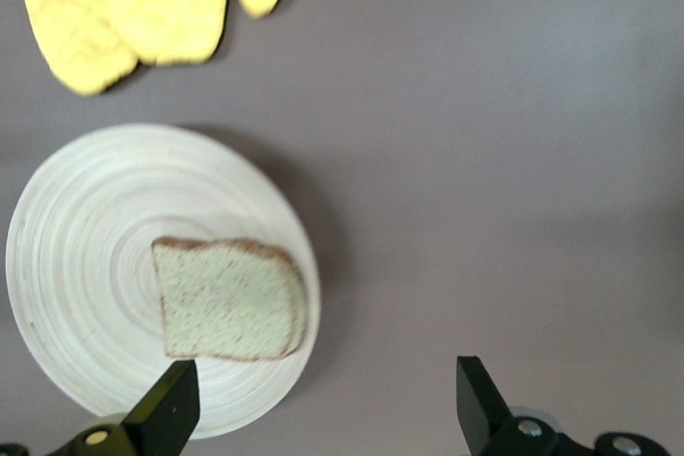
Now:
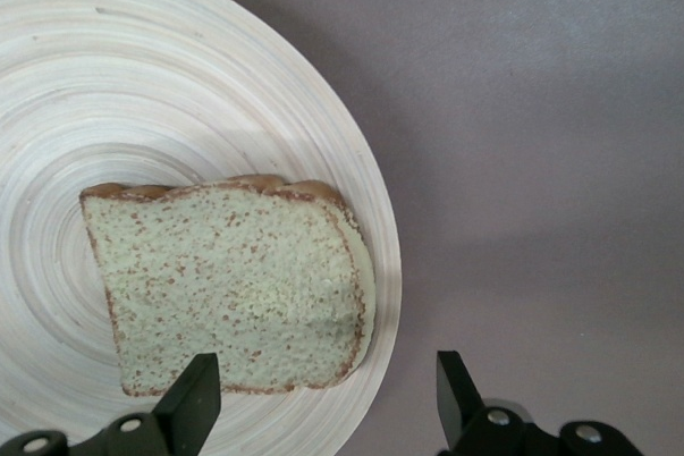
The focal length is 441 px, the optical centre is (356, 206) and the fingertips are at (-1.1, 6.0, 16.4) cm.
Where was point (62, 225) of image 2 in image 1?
[139, 256]
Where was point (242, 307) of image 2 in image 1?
[233, 312]
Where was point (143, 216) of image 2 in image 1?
[184, 257]
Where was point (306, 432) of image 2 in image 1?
[266, 387]
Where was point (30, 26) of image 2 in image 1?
[134, 157]
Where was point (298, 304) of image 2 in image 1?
[262, 312]
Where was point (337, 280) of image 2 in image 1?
[282, 301]
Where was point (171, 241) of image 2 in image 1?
[198, 272]
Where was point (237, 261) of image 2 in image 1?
[232, 286]
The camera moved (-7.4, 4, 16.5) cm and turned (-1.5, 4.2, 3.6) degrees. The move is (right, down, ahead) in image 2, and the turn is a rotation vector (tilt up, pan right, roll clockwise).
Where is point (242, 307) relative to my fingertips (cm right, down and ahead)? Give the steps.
In image 1: (233, 312)
Lens distortion: small
With the camera's turn undone = (233, 312) rotated by (1.5, -4.2, -3.6) degrees = (205, 311)
Disparity in x = 205 - 242 = -37 px
Pixels from centre = 205 - 356 = -151 px
Depth = (focal length × move right - pixels from centre × move ahead) / disparity = (441 × (-7.4) - (-151) × 16.5) / (-37) = (-3263.4 - (-2491.5)) / (-37) = -771.9 / (-37) = 20.9 cm
Right of the camera = (x - centre x) × depth / focal length = (242 - 356) × 20.9 / 441 = -5.4 cm
Down from the camera = (y - centre y) × depth / focal length = (307 - 206) × 20.9 / 441 = 4.8 cm
From the fingertips = (right, down, depth) - fingertips = (-5.4, 4.8, 20.9) - (-1.1, 6.0, 16.4) = (-4.3, -1.2, 4.5) cm
Is that point where the fingertips would close? no
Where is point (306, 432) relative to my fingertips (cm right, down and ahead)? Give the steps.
In image 1: (266, 387)
Lens distortion: small
With the camera's turn undone = (266, 387) rotated by (1.5, -4.2, -3.6) degrees = (244, 383)
Disparity in x = 244 - 306 = -62 px
Pixels from centre = 244 - 356 = -112 px
Depth = (focal length × move right - pixels from centre × move ahead) / disparity = (441 × (-7.4) - (-112) × 16.5) / (-62) = (-3263.4 - (-1848)) / (-62) = -1415.4 / (-62) = 22.8 cm
Right of the camera ≈ -2.6 cm
Down from the camera ≈ 11.9 cm
From the fingertips = (right, down, depth) - fingertips = (-2.6, 11.9, 22.8) - (-1.1, 6.0, 16.4) = (-1.5, 5.9, 6.4) cm
Is that point where the fingertips would close? no
